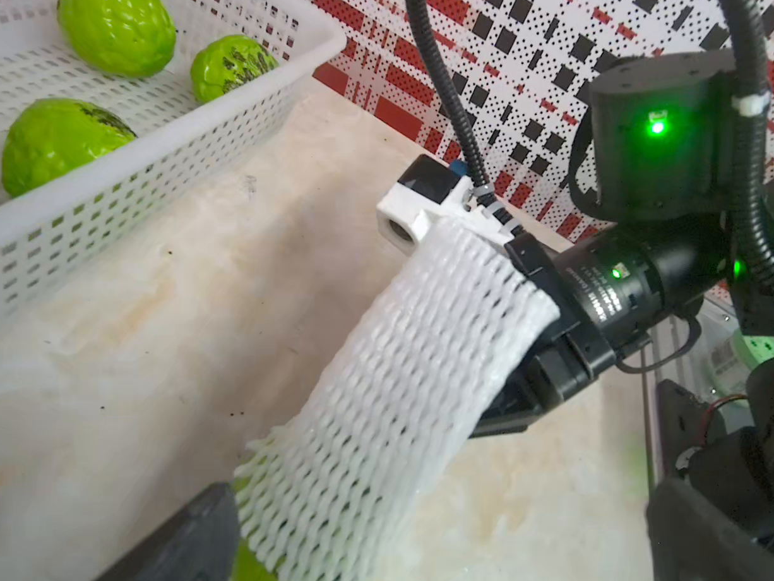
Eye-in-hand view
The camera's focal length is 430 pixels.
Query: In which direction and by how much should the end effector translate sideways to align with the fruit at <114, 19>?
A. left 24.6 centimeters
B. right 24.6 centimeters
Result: A
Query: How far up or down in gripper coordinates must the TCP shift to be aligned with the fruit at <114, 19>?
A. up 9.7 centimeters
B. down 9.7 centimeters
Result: A
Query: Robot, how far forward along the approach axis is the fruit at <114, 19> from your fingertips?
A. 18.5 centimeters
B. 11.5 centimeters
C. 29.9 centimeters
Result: C
